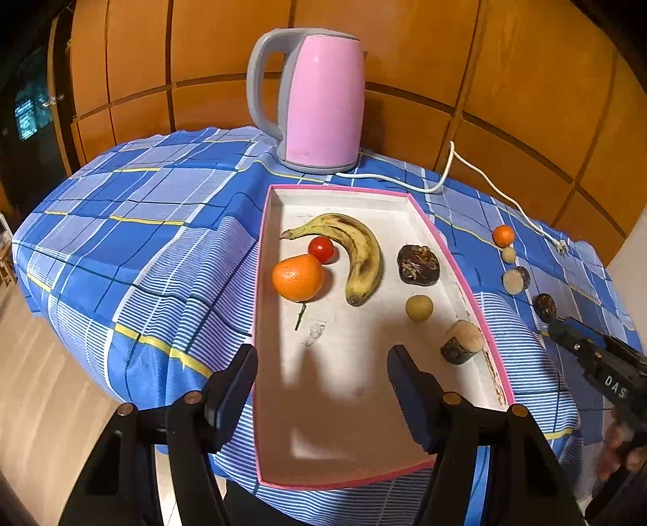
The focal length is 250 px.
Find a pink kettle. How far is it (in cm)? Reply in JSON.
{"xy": [318, 132], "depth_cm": 32.5}
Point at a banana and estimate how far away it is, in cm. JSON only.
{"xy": [342, 229], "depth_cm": 24.9}
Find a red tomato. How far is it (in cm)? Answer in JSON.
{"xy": [320, 247], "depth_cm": 22.9}
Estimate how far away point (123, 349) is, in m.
0.16
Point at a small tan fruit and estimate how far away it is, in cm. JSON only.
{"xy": [419, 307], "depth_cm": 19.8}
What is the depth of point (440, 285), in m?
0.24
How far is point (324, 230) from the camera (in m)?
0.26
